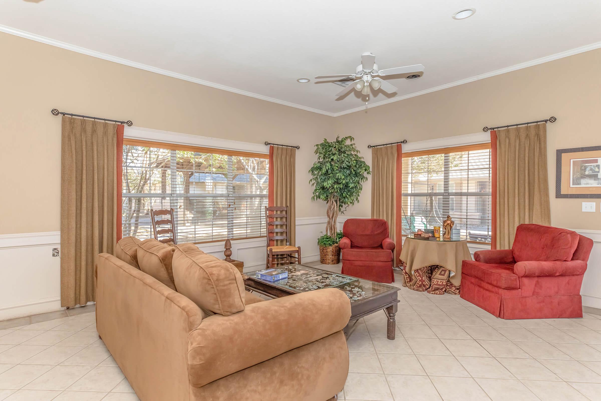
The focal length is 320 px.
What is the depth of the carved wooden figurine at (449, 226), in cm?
441.4
